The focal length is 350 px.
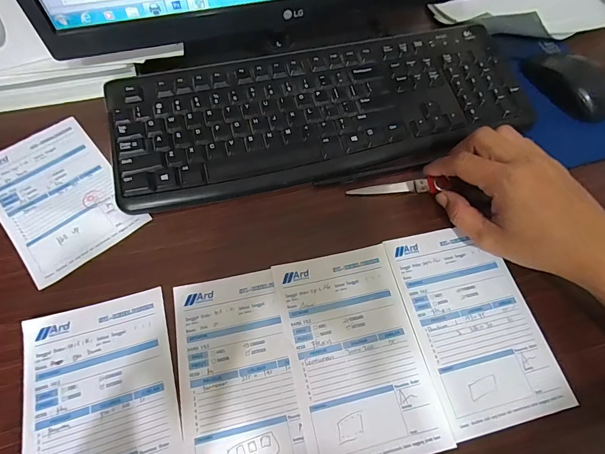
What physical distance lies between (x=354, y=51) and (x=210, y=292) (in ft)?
0.99

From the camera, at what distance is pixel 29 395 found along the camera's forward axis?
0.26 meters

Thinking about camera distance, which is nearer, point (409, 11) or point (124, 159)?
point (124, 159)

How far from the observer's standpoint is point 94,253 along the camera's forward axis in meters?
0.31

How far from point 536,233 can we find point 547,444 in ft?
0.76

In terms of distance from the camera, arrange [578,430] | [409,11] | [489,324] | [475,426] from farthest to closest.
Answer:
[409,11] > [578,430] > [489,324] > [475,426]

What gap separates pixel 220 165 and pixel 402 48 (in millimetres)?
248

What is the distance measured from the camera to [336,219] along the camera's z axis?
0.34 meters

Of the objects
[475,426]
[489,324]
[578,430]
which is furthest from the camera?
[578,430]

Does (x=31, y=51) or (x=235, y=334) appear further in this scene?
(x=31, y=51)

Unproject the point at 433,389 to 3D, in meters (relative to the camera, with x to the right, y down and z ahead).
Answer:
(0.101, 0.125, 0.272)

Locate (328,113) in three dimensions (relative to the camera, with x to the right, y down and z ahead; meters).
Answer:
(0.027, -0.117, 0.363)

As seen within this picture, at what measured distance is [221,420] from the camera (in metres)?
0.26

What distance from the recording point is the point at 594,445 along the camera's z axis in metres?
0.32

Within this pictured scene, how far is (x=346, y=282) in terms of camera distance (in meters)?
0.31

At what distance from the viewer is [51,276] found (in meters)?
0.30

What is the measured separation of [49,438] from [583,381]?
441 mm

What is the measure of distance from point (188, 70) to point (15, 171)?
0.20 metres

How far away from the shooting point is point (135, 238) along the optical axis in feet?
1.05

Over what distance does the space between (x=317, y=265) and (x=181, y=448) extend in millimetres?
170

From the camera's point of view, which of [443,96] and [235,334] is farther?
[443,96]

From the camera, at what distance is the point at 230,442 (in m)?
0.25

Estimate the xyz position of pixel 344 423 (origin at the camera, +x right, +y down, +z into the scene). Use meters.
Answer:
(0.031, 0.145, 0.260)
